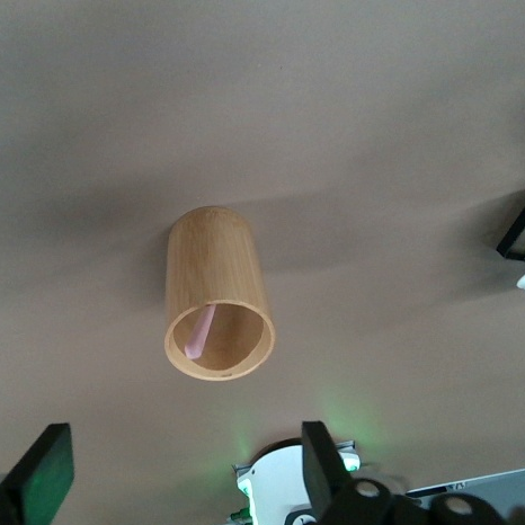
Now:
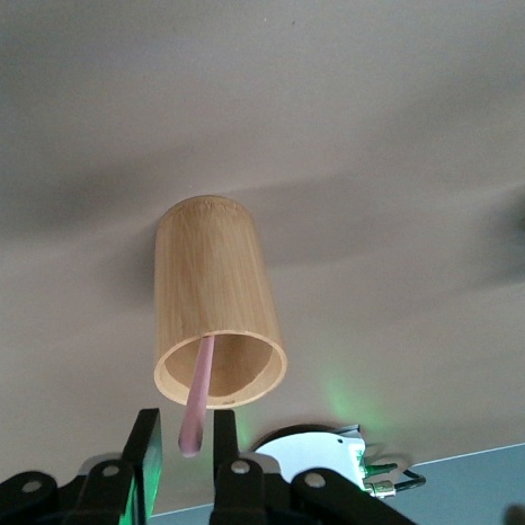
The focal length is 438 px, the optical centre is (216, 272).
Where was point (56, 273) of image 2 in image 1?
[82, 272]
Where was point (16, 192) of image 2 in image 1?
[55, 199]
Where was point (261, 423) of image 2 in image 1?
[261, 434]
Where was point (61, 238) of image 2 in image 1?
[88, 240]
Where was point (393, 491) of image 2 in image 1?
hidden
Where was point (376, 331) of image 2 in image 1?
[364, 339]
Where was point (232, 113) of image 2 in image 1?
[233, 137]
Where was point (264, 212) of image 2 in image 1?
[260, 222]
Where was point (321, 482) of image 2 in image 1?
on the gripper
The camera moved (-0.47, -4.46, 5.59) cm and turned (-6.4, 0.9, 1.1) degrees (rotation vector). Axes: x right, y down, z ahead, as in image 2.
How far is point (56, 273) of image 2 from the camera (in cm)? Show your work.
In image 1: (82, 272)
Lens distortion: small
Without the rotation = (82, 272) rotated by (6.4, -0.9, -1.1) degrees = (73, 225)
Parallax in y = 225 - 273 = -48 px
Pixels from centre = 225 - 272 = -47 px
Depth = (focal length · move down - pixels from centre · move ahead) / parallax = (438 · (-4.46) - (-47) · 5.59) / (-48) = (-1953.48 - (-262.73)) / (-48) = -1690.75 / (-48) = 35.2 cm
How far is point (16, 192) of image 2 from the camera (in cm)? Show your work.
In image 1: (55, 199)
Lens distortion: small
Without the rotation = (55, 199) rotated by (6.4, -0.9, -1.1) degrees = (41, 150)
Parallax in y = 150 - 192 = -42 px
Pixels from centre = 150 - 272 = -122 px
Depth = (focal length · move down - pixels from centre · move ahead) / parallax = (438 · (-4.46) - (-122) · 5.59) / (-42) = (-1953.48 - (-681.98)) / (-42) = -1271.5 / (-42) = 30.3 cm
